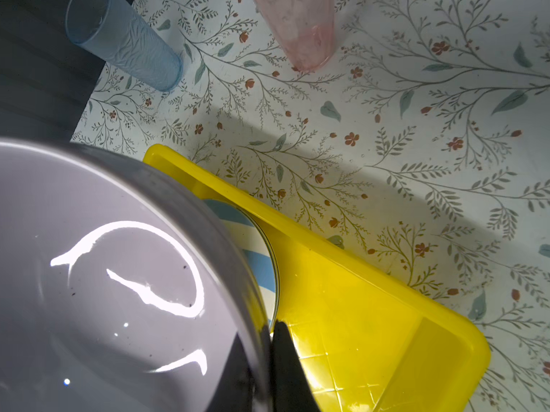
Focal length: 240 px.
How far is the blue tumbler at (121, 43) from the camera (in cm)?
30.4
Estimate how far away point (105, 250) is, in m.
0.117
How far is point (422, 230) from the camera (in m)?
0.268
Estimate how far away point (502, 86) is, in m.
0.253
